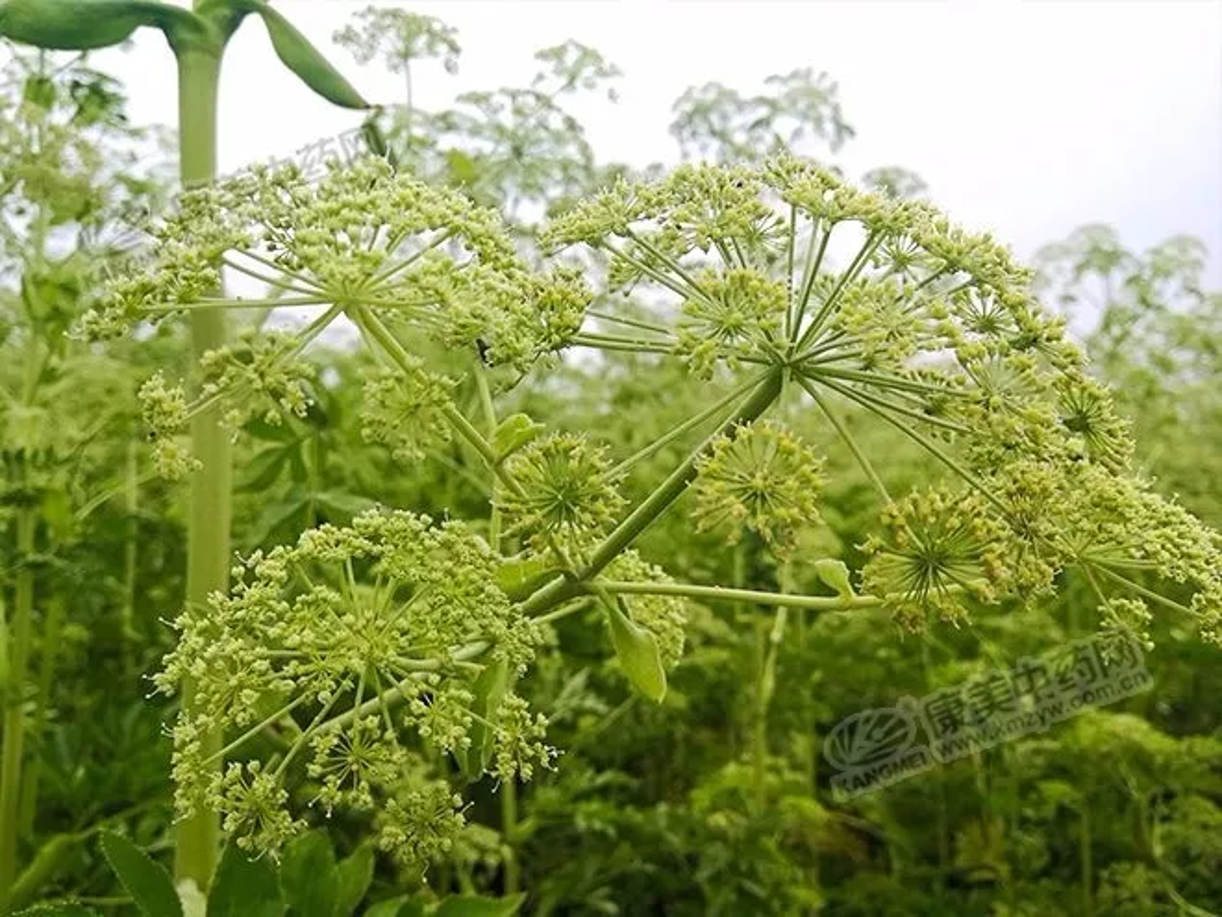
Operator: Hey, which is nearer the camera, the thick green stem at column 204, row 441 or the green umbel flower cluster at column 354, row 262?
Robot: The green umbel flower cluster
